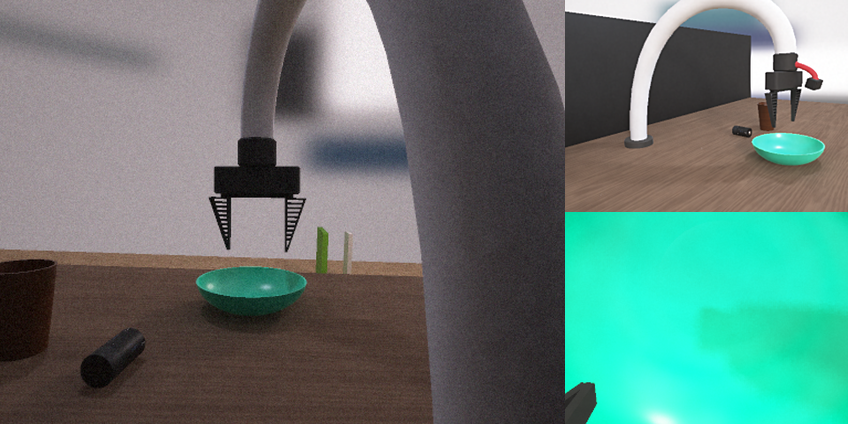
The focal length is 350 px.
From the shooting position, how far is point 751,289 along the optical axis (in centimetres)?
18.9

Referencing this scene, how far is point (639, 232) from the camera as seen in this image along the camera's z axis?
17.8cm

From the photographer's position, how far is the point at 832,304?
182mm

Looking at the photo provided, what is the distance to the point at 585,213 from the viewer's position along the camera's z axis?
160 millimetres

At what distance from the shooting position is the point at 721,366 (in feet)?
0.681

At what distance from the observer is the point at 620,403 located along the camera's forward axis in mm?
193

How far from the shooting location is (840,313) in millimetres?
181

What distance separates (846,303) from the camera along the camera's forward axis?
0.582ft
